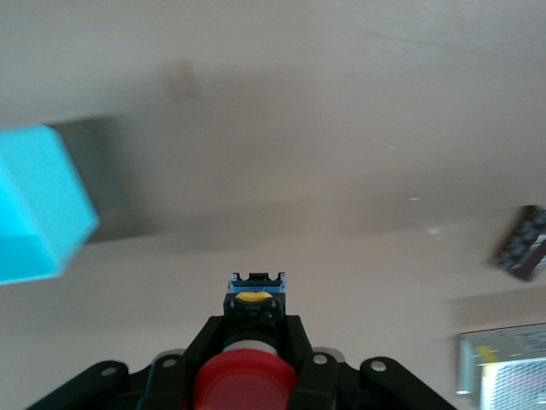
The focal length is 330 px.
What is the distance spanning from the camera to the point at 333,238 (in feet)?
1.002

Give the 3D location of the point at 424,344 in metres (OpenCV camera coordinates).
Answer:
(0.162, 0.147, 0.356)

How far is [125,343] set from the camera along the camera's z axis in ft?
1.226

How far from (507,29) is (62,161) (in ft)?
1.127

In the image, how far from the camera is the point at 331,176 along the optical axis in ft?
0.918

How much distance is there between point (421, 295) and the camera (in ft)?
1.078

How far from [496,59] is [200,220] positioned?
26.6 cm

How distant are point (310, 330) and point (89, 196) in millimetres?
257

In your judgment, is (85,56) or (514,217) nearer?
(85,56)

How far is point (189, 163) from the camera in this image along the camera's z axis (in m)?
0.280

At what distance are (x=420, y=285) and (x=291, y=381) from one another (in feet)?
0.838

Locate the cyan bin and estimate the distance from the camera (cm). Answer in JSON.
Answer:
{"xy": [38, 201], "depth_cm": 22.8}

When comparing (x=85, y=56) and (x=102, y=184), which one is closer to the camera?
(x=85, y=56)

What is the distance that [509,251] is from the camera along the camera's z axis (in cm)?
29.6

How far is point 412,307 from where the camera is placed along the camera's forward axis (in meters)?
0.335

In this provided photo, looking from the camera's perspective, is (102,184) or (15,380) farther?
(15,380)

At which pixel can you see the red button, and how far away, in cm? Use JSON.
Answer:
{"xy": [246, 382], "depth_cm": 10.6}

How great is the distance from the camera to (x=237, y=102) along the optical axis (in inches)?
10.12

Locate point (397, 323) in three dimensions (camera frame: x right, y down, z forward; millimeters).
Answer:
(128, 120, 346)
